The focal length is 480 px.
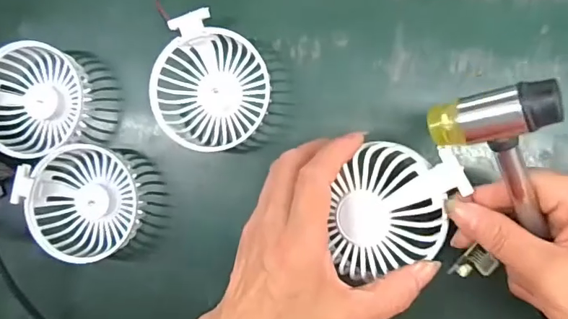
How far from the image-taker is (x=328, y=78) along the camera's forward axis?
0.371 metres

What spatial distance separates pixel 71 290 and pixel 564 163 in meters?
0.413

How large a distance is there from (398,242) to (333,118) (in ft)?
0.413

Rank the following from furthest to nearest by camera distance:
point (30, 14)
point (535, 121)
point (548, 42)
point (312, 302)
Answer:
point (30, 14), point (548, 42), point (312, 302), point (535, 121)

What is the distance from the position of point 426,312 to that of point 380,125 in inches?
5.69

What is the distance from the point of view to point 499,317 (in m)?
0.346

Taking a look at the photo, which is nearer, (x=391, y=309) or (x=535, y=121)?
(x=535, y=121)

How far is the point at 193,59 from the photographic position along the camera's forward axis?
1.218 ft

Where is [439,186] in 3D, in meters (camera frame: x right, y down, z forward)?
(0.091, 0.016, 0.277)

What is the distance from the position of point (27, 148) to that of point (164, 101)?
0.124 meters

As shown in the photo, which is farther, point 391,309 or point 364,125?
point 364,125

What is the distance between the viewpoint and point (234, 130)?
1.243 ft

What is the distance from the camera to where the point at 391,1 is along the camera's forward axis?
36.0 centimetres

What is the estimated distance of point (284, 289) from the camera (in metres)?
0.261

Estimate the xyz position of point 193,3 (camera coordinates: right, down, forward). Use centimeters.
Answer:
(-7.2, -12.5, 38.6)

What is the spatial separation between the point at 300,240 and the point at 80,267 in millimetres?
253

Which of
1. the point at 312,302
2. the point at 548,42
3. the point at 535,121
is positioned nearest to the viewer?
the point at 535,121

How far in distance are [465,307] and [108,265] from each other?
0.308 m

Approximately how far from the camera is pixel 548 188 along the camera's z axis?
0.818 feet

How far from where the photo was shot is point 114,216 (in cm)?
39.1

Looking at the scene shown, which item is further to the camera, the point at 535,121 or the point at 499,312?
the point at 499,312

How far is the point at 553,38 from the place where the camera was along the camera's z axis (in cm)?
34.1

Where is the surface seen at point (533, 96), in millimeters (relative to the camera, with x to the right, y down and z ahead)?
(113, -29, 213)
